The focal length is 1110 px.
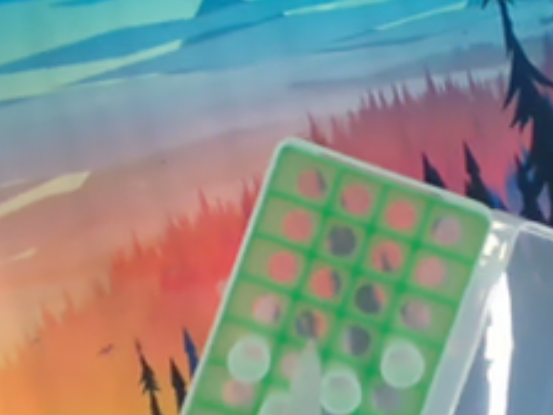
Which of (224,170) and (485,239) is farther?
(224,170)

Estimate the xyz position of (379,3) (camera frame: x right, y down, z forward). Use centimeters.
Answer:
(5.1, -10.0, 54.1)

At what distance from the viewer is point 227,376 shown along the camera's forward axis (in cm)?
42.6

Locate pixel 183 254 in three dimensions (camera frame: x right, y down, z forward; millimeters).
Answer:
(-47, 23, 558)

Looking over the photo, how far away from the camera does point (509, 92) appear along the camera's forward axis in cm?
54.1

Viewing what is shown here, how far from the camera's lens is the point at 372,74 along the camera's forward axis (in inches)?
21.43

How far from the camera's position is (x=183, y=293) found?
56.0 cm

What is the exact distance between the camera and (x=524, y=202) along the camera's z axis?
0.546m

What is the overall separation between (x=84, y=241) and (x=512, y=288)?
0.212 meters

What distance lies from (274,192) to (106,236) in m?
0.164

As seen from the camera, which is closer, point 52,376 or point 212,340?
point 212,340

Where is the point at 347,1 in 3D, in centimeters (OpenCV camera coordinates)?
(3.5, -10.2, 54.2)

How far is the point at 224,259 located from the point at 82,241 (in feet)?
0.236

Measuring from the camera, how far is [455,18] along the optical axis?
0.539 meters

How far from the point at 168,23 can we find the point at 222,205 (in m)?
0.094

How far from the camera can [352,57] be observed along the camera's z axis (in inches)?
21.42

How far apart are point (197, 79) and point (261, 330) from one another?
0.172m

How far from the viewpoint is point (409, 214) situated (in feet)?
1.360

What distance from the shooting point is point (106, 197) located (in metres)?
0.557

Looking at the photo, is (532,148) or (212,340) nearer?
(212,340)

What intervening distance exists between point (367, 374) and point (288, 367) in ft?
0.097
